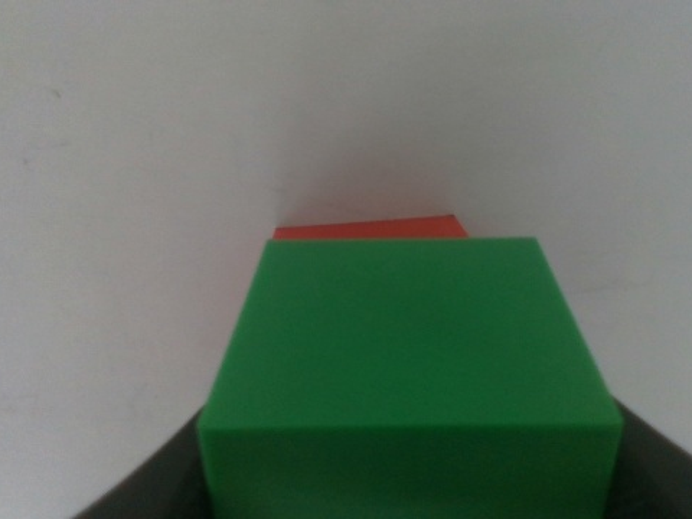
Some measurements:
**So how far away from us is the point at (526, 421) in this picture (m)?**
Roughly 0.089 m.

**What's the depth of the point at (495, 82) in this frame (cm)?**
Roughly 17.1 cm.

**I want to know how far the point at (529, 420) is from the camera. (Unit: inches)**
Roughly 3.5 in.

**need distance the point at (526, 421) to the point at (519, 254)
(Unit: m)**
Roughly 0.057 m.

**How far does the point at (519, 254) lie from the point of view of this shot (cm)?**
Roughly 14.0 cm.

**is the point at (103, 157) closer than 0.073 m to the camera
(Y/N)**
N.

